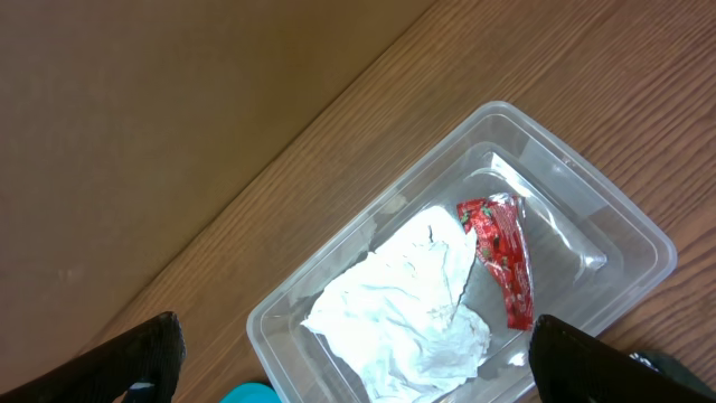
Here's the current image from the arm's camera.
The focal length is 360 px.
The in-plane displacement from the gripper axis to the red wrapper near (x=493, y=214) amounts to 0.139 meters to the right and 0.096 meters down.
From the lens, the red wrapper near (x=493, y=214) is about 0.369 meters away.
